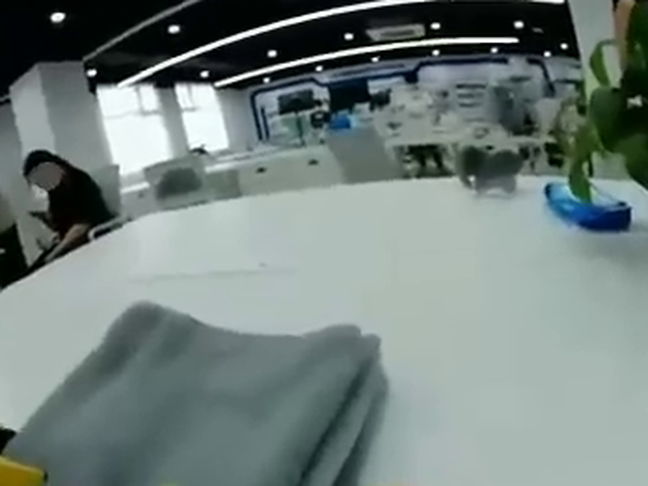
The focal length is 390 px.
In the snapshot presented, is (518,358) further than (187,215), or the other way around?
(187,215)

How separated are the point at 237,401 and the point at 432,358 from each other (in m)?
0.15

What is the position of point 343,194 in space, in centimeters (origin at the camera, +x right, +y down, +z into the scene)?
(4.5, -10.9, 88.4)

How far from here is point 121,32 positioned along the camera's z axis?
352.6 centimetres

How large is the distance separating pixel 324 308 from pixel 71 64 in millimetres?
4681

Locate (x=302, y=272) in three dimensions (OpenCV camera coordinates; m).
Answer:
(-0.025, 0.035, 0.455)

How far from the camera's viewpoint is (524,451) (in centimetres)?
16.5

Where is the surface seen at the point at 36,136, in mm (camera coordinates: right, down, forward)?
(-2949, -1284, 3284)

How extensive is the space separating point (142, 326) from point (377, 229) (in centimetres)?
40.1

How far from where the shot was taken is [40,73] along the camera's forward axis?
3087 mm

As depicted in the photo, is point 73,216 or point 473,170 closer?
point 473,170

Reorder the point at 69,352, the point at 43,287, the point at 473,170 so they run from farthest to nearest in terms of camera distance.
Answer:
the point at 473,170, the point at 43,287, the point at 69,352

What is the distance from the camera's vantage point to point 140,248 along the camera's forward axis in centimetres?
73.3

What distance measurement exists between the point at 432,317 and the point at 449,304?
2.9cm

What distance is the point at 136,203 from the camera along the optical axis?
2.65 m

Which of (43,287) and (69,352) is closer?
(69,352)

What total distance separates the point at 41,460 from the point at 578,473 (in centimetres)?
26.7

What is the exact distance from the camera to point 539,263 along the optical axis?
385 mm

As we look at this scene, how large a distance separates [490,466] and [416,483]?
40mm

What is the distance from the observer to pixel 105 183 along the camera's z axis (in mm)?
2097

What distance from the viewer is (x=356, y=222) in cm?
63.2

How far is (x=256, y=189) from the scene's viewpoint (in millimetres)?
2722

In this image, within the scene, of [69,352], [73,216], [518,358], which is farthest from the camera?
[73,216]
